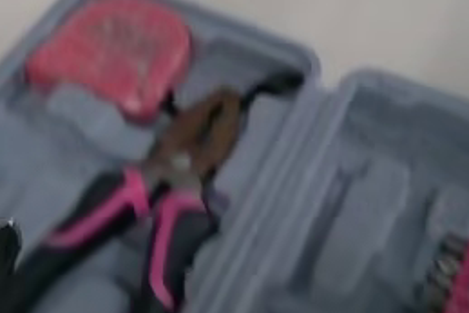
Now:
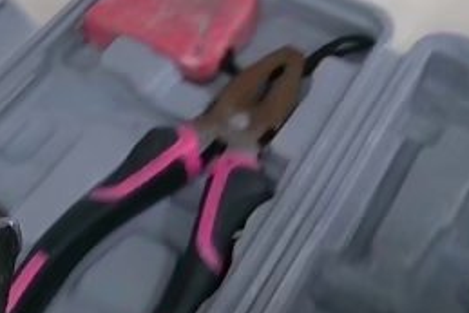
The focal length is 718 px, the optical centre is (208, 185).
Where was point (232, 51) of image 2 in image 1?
[171, 93]
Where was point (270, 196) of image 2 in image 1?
[215, 233]
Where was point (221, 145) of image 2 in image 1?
[166, 186]
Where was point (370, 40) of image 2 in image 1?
[299, 77]
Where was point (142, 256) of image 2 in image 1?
[97, 298]
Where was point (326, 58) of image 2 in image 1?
[260, 96]
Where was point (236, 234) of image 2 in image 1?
[185, 271]
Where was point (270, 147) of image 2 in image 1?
[213, 185]
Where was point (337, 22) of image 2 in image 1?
[268, 61]
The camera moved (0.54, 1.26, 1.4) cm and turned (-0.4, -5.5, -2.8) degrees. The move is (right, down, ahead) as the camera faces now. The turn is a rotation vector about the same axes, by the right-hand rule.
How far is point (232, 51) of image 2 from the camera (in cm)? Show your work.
Same point in image 1: (171, 93)
Lens distortion: small
With the camera's turn undone = (171, 93) rotated by (0.4, 5.5, 2.8) degrees = (245, 88)
Parallax in y = 88 - 51 = 37 px
Pixels from centre = 88 - 185 = -97 px
Depth = (focal length * move down - pixels from centre * move ahead) / parallax = (718 * 1.26 - (-97) * 1.4) / 37 = (904.68 - (-135.8)) / 37 = 1040.48 / 37 = 28.1 cm
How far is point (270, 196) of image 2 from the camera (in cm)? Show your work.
Same point in image 1: (215, 233)
Lens distortion: small
With the camera's turn undone = (215, 233) rotated by (0.4, 5.5, 2.8) degrees = (282, 230)
Parallax in y = 230 - 196 = 34 px
Pixels from centre = 230 - 185 = 45 px
Depth = (focal length * move down - pixels from centre * move ahead) / parallax = (718 * 1.26 - 45 * 1.4) / 34 = (904.68 - 63) / 34 = 841.68 / 34 = 24.8 cm
